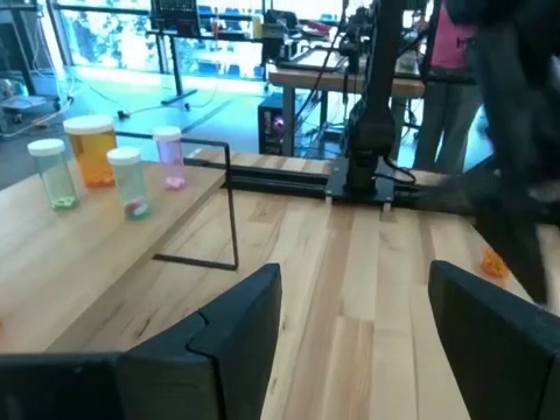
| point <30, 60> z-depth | 4.11 m |
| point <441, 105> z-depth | 2.02 m |
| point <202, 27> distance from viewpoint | 4.14 m |
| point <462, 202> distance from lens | 0.23 m |
